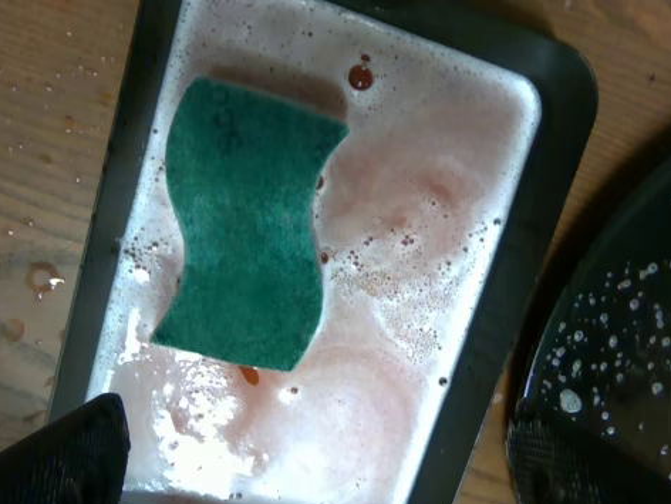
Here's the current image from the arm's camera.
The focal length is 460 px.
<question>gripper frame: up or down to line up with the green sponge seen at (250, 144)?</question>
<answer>up</answer>
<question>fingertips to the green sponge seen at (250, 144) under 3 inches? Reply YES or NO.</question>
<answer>NO</answer>
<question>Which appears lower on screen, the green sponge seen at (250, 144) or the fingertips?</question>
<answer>the fingertips</answer>
